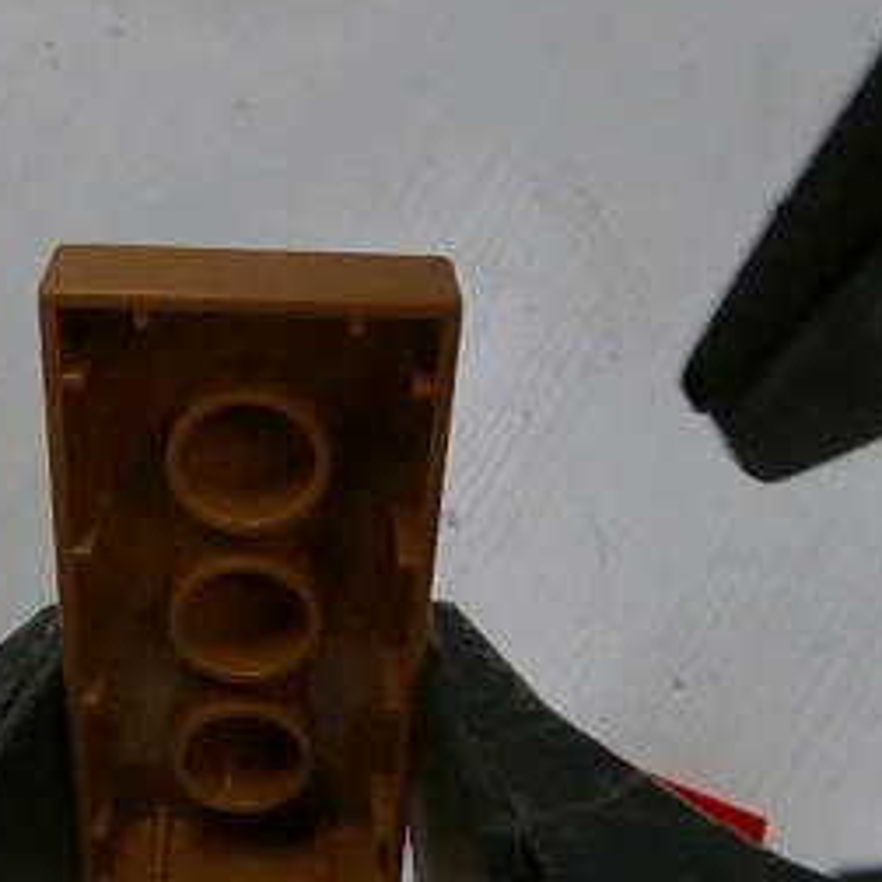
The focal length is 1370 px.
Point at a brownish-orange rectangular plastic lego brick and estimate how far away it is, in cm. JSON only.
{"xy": [243, 400], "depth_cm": 11.0}
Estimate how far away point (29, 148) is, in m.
0.370
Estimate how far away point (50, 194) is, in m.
0.365
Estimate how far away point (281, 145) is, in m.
0.366
